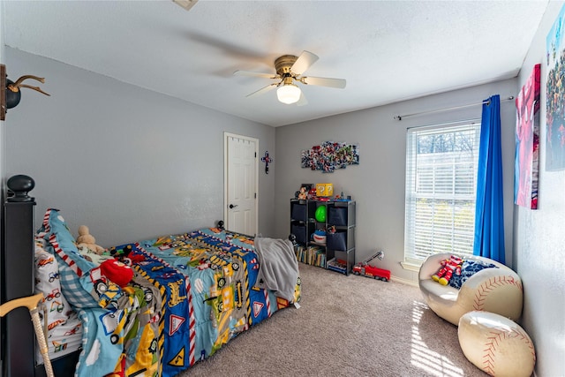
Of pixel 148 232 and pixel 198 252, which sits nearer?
pixel 198 252

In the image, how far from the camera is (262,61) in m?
2.11

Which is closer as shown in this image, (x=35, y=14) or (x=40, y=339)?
(x=40, y=339)

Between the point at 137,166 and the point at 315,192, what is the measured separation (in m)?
2.59

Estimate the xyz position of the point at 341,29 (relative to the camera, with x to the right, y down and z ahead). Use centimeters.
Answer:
(43, -115, 167)

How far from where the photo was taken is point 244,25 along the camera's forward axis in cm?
163

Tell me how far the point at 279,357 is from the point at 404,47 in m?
2.69

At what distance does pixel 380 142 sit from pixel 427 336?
7.80 ft

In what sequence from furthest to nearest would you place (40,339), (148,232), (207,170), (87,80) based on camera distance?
(207,170), (148,232), (87,80), (40,339)

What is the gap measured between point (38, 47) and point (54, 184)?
117 centimetres

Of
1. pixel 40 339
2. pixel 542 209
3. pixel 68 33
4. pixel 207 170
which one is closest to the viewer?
pixel 40 339

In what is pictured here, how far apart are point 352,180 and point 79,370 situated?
343 cm

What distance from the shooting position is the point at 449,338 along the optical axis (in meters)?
2.03

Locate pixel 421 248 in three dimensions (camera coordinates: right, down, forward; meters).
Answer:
(1.84, 0.79, 3.06)

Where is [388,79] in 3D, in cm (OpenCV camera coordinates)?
(114, -118, 248)

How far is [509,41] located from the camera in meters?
1.80

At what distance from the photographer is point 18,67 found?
194 cm

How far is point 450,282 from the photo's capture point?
2.35m

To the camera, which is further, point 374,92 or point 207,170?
point 207,170

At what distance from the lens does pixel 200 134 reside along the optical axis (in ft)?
11.0

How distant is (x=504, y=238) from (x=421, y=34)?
2227 millimetres

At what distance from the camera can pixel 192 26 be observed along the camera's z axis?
1647mm

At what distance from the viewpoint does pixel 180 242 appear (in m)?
2.71
